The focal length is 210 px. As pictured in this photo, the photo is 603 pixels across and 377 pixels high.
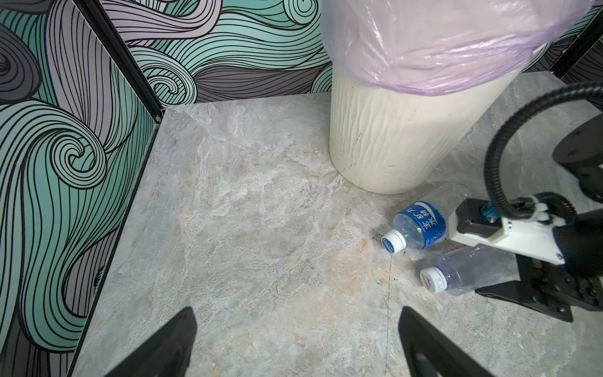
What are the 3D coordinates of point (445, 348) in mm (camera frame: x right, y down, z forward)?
(49, 47, 69)

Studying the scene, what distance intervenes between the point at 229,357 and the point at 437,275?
1.018ft

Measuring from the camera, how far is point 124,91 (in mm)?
513

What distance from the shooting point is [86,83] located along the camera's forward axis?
16.27 inches

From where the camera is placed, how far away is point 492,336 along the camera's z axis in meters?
0.296

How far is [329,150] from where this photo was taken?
18.95 inches

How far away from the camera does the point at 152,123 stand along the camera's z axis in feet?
1.986

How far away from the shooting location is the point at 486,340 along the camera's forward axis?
0.293 metres

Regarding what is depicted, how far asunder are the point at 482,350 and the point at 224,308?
368mm

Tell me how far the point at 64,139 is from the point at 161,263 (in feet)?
0.851

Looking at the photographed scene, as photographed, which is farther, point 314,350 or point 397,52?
point 314,350

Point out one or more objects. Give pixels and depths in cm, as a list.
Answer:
- grey stone floor [244, 212]: 41.0 cm
- blue-label bottle [419, 223]: 32.0 cm
- pink bag [440, 42]: 19.5 cm

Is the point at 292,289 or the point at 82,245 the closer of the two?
the point at 292,289

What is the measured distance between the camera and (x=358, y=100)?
0.953 feet

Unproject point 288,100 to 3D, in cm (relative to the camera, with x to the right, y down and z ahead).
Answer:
(-2.4, -24.2, 58.7)

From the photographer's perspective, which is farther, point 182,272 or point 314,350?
point 182,272

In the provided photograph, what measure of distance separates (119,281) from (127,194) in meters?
0.219

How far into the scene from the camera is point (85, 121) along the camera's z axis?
1.325ft
